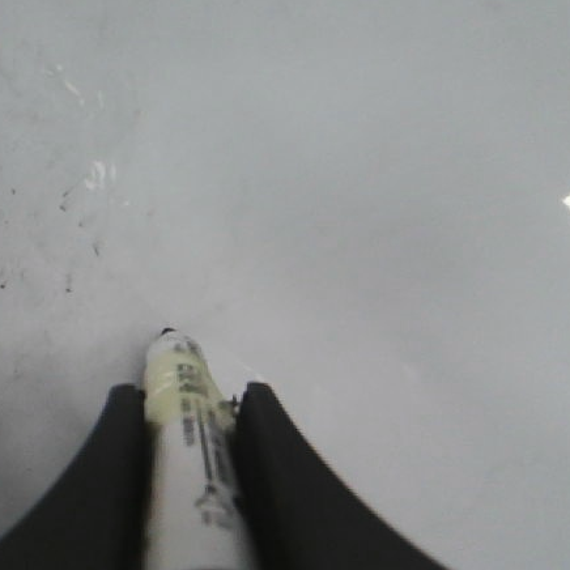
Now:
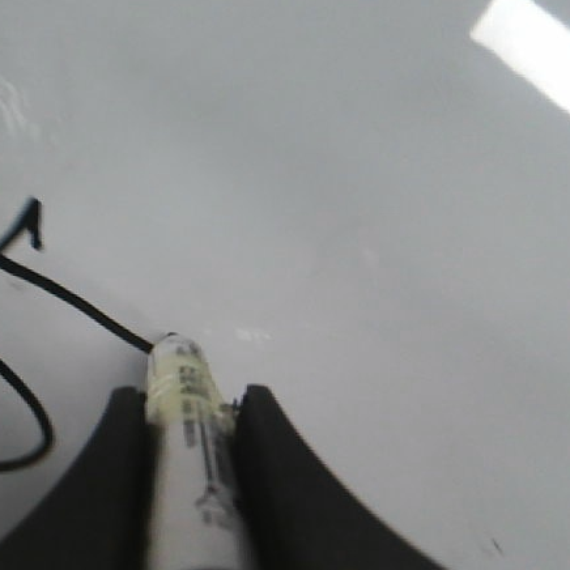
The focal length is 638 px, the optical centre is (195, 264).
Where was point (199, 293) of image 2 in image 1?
hidden
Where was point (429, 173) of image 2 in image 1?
out of view
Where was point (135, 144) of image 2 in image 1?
[295, 298]
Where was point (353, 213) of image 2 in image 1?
[538, 448]
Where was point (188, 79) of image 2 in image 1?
[372, 245]
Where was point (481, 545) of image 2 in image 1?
out of view
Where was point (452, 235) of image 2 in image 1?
out of view
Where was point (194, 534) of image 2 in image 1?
moved
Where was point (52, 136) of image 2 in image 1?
[207, 266]
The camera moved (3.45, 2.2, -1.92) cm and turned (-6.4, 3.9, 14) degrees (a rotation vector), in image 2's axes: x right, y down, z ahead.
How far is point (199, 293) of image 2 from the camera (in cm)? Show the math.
Same point in image 1: hidden, so can't triangulate
Depth by eye ≈ 20.1 cm
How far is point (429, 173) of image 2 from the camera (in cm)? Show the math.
Same point in image 1: out of view, so can't triangulate
Depth by eye ≈ 18.7 cm
